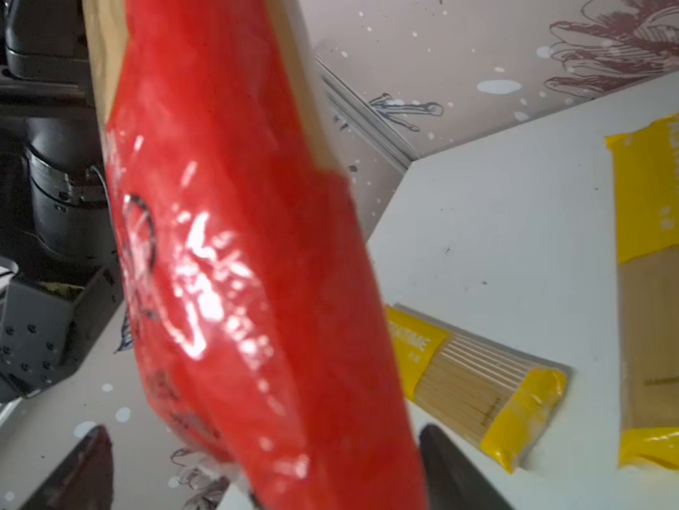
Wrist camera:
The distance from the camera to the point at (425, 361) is 50 centimeters.
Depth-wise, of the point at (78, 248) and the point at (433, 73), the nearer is the point at (78, 248).
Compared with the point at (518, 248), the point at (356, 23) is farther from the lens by 18 centimeters.
